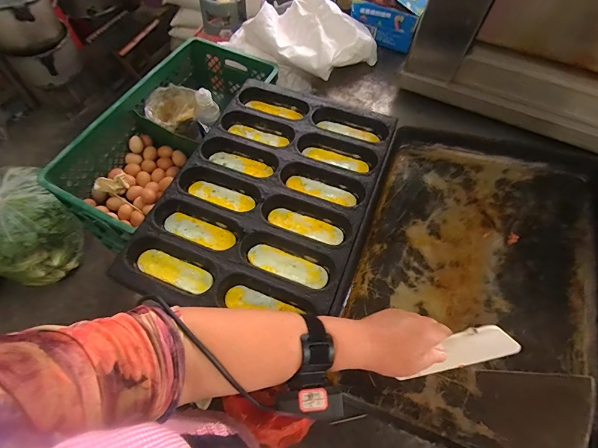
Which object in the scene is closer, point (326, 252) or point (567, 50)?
point (326, 252)

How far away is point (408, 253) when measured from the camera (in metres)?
0.668

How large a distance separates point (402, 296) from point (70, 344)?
0.532 m

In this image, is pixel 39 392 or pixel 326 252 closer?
pixel 39 392

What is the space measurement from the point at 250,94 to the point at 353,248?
516 millimetres

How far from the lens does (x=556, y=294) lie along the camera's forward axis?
0.601 m

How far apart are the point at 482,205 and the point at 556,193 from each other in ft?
0.502

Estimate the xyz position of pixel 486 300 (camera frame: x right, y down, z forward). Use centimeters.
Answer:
(32.5, 13.3, 60.2)

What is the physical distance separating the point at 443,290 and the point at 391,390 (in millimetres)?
202

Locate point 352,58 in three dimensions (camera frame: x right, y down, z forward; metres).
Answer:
(0.149, -0.473, 0.976)

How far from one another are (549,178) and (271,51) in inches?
30.19

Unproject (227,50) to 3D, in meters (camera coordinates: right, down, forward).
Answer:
(-0.232, -0.557, 1.068)

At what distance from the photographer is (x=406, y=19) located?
991mm

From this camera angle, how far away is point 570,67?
2.678ft

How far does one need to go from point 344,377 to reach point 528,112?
821 millimetres

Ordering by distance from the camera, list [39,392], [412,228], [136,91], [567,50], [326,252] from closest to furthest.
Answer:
[39,392] < [326,252] < [412,228] < [567,50] < [136,91]

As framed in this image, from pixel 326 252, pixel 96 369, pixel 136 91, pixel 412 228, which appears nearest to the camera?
pixel 96 369

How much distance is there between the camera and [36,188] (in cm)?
120.6

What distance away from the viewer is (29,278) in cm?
122.8

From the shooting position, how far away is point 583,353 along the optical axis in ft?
1.772

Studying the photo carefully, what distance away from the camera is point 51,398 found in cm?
19.3

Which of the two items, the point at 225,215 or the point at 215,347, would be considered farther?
the point at 225,215

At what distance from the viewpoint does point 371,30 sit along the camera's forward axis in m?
1.032
